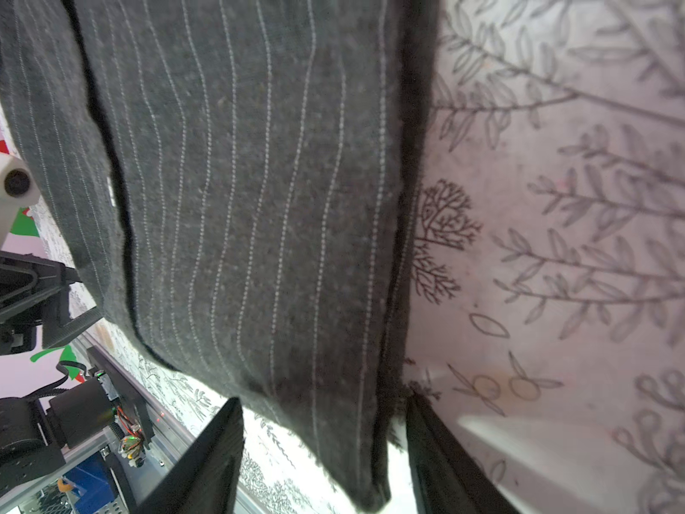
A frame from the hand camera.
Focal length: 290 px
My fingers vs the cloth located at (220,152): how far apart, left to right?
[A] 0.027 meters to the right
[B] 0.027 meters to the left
B
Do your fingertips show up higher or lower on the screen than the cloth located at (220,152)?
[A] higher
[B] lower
B
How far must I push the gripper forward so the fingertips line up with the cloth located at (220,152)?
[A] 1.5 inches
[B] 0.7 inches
B
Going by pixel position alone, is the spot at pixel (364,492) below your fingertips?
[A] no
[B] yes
B
